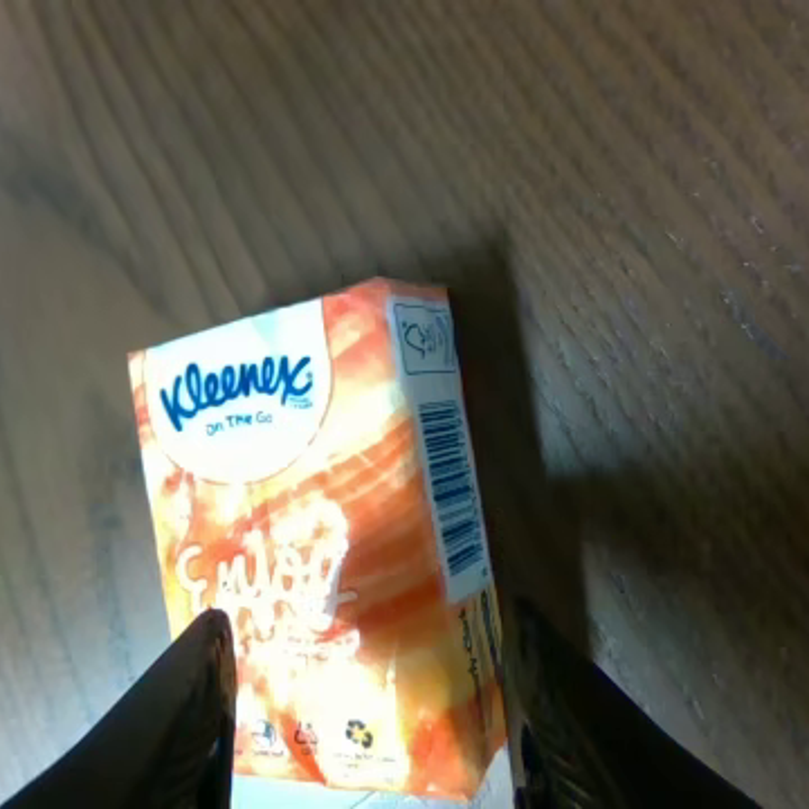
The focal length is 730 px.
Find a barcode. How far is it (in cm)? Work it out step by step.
Pixel: (441, 423)
Edge pixels: (438, 403), (466, 569)
Apparent size = √((466 - 438)² + (569 - 403)²) = 168 px
Actual size ≈ 2.6 cm
Depth = focal length × actual size / apparent size = 730 × 2.6 / 168 = 11.3 cm
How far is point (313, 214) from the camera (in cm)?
13.8
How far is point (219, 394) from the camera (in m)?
0.117
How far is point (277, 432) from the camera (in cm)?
11.2
